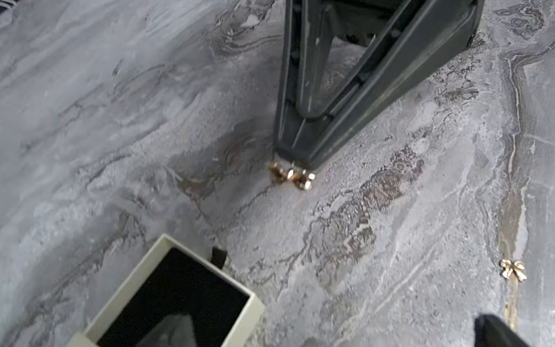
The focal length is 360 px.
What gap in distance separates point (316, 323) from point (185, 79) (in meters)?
0.25

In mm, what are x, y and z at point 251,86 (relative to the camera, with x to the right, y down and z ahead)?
(-22, -80, 343)

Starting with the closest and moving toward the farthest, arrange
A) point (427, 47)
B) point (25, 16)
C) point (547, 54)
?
1. point (427, 47)
2. point (547, 54)
3. point (25, 16)

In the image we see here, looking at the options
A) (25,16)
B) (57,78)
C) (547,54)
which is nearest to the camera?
(547,54)

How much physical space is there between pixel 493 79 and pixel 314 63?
0.817 feet

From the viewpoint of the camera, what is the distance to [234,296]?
0.22 m

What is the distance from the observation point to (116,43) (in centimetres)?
42.2

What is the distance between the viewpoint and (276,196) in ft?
0.91

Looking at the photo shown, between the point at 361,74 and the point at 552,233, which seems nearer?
the point at 361,74

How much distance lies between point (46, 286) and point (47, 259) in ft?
0.07

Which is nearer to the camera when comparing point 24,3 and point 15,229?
point 15,229

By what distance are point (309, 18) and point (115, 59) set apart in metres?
0.34

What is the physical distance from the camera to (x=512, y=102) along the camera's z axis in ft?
0.92

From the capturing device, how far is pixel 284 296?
242mm

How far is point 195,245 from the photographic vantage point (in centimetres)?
27.3

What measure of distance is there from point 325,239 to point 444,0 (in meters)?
0.18

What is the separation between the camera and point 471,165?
0.26m

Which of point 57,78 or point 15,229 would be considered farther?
point 57,78

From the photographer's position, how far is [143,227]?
0.948 ft

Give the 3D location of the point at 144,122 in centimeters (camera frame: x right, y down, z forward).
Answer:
(-11.8, -4.6, 34.8)

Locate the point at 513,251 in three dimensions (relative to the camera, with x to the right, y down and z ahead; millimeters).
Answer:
(160, 49, 223)

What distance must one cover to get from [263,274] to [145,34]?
306mm

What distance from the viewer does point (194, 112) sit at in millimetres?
341
